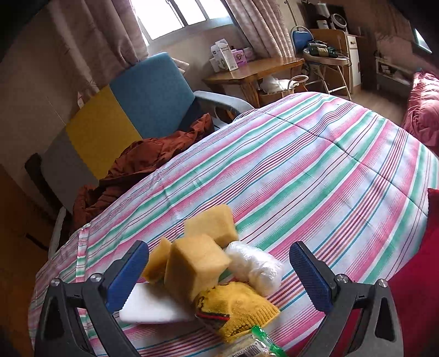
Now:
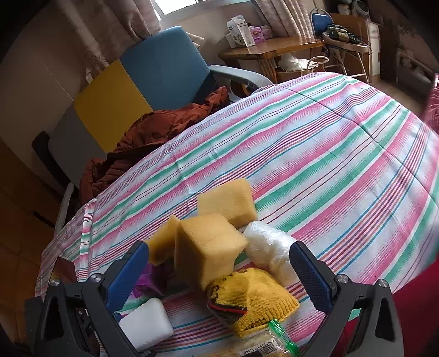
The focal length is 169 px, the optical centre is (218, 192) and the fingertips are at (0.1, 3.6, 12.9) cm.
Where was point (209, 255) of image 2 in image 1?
[200, 270]
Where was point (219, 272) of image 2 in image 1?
[206, 285]
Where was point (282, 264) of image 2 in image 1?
[258, 276]
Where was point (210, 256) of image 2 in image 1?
[201, 271]
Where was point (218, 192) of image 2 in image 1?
[202, 217]
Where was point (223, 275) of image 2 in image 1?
[207, 288]
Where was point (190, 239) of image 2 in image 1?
[184, 257]
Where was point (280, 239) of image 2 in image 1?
[255, 255]
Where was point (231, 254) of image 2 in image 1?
[217, 269]
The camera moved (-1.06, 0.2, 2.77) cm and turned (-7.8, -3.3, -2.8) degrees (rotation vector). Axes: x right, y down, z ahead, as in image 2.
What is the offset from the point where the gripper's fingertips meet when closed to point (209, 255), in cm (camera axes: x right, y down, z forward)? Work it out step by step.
In image 1: (200, 270)
Lens distortion: too large to triangulate
Estimated depth ≈ 12.5 cm
Right of the camera ≈ -0.7 cm
Down from the camera ≈ 4.9 cm
From the fingertips = (right, down, depth) - fingertips = (-0.7, 4.9, 12.5) - (0.1, 3.6, 12.9) = (-0.8, 1.3, -0.4) cm
Between the fingers? maybe
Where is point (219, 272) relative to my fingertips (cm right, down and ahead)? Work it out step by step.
In image 1: (206, 285)
Lens distortion: too large to triangulate
Estimated depth ≈ 13.8 cm
Right of the camera ≈ 0.1 cm
Down from the camera ≈ 7.1 cm
From the fingertips = (right, down, depth) - fingertips = (0.1, 7.1, 13.8) - (0.1, 3.6, 12.9) = (0.0, 3.5, 0.9) cm
Between the fingers? no
